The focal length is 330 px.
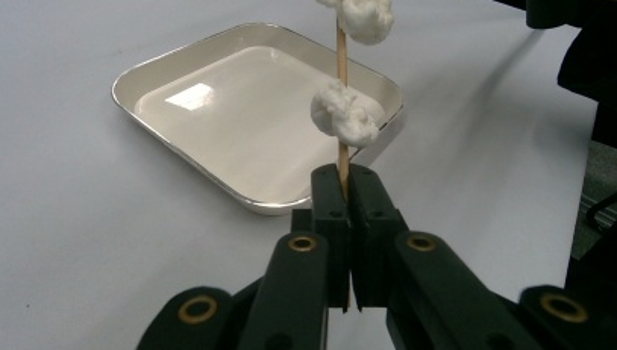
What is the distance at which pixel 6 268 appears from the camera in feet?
0.456

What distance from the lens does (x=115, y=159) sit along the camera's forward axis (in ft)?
0.606

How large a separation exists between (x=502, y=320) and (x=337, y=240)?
36 millimetres

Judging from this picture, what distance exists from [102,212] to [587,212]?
1.258 m

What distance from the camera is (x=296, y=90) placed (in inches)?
9.77

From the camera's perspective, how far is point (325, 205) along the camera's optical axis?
0.264ft

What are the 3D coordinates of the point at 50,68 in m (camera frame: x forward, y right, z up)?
(0.231, -0.183, 0.075)

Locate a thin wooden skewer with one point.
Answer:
(341,146)

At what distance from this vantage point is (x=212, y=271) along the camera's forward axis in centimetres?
15.0

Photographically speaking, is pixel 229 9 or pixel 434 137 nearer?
pixel 434 137

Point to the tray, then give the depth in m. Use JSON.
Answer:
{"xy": [235, 120], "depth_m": 0.217}

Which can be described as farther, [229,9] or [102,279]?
[229,9]

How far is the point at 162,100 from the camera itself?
0.725 feet

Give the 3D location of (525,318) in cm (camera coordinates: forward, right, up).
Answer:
(5.5, 3.7, -2.4)

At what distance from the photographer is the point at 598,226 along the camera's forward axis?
959 mm

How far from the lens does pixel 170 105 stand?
0.718ft

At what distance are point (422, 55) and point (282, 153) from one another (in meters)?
0.199

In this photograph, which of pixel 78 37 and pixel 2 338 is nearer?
pixel 2 338
